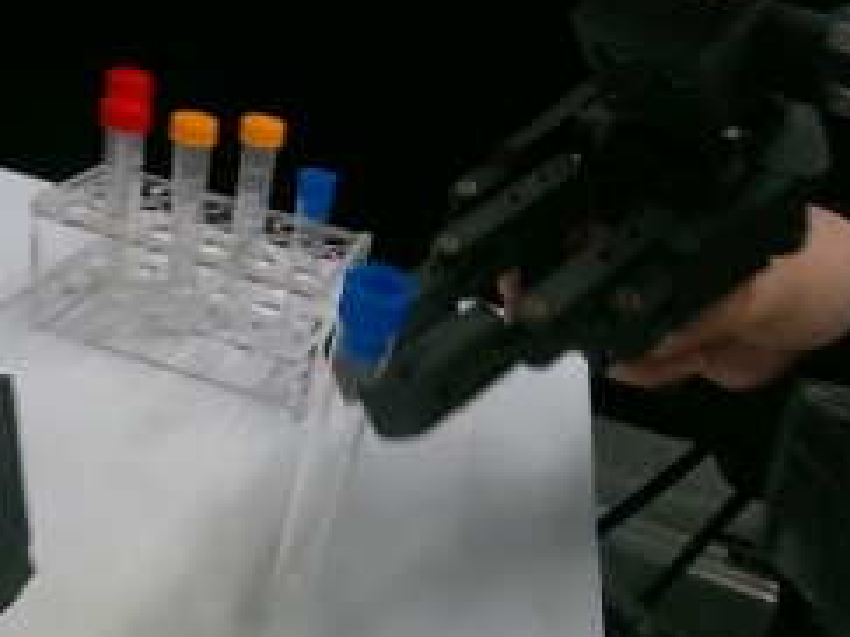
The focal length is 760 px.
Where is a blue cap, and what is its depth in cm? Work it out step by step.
Location: (376, 285)
Edge pixels: (376, 264), (376, 362)
Size in the image = 362 - 264 = 98 px
True size ~ 2.5 cm
Distance = focal length * true size / size in the image = 760 * 2.5 / 98 = 19.4 cm
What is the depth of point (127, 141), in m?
0.349
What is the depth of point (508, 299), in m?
0.237
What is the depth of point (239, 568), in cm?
29.1
